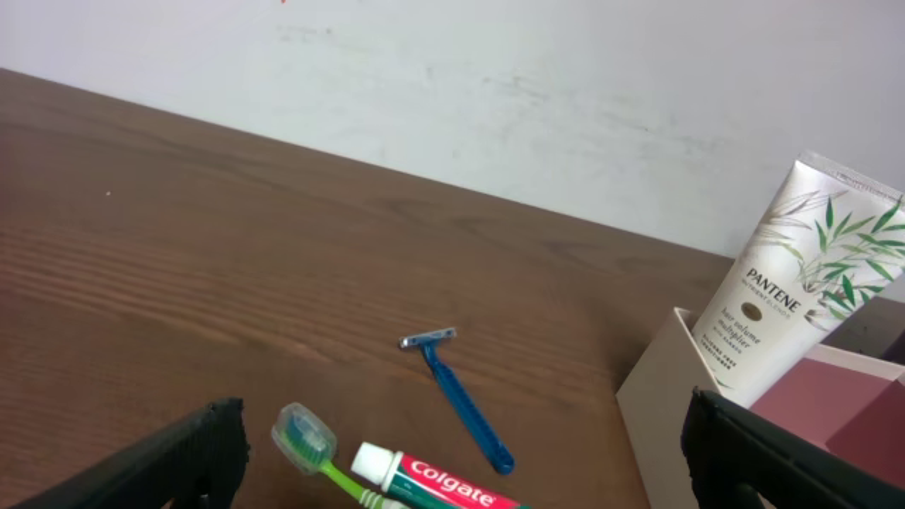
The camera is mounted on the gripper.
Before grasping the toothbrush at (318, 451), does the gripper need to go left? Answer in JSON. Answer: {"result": true}
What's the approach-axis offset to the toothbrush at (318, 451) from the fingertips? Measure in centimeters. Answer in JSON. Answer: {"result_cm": 10.0}
